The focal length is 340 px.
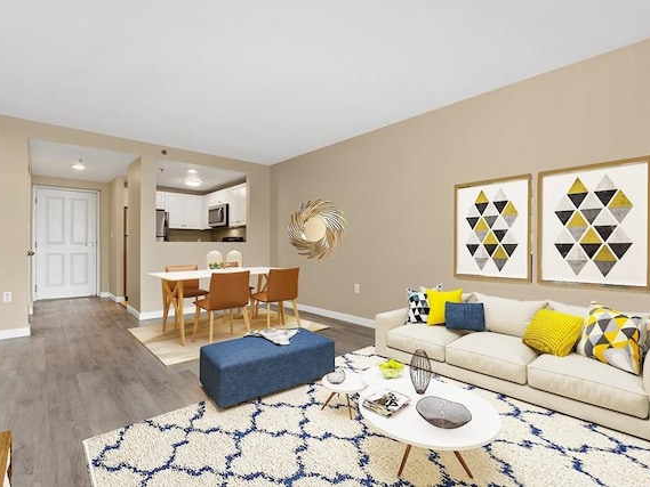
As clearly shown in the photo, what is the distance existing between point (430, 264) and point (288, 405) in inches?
91.3

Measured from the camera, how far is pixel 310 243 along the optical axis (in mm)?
5589

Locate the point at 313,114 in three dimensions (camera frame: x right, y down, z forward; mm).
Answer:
(-140, -1522, 4021)

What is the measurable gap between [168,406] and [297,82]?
114 inches

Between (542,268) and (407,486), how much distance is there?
2373 mm

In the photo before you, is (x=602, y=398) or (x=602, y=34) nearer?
(x=602, y=398)

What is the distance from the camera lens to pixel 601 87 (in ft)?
9.21

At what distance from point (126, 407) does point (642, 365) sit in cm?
341

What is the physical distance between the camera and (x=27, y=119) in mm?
4020

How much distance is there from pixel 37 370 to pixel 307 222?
3.81 metres

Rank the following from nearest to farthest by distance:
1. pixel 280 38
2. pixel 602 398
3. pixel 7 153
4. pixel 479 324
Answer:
pixel 602 398
pixel 280 38
pixel 479 324
pixel 7 153

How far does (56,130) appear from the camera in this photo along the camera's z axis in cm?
424

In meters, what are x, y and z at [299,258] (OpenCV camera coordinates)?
(-0.43, 0.25, 5.80)

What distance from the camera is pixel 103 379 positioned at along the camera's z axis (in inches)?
110

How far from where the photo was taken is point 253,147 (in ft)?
17.4

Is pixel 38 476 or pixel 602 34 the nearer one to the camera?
pixel 38 476

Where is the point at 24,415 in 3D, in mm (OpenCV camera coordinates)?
(-2001, 1147, 2217)

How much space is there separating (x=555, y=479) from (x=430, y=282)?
238 cm

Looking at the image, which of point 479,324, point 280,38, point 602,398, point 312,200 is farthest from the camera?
point 312,200

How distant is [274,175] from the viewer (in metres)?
6.40

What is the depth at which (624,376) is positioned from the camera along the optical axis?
2.13m

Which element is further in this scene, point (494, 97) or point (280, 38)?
point (494, 97)

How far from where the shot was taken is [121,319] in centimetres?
493
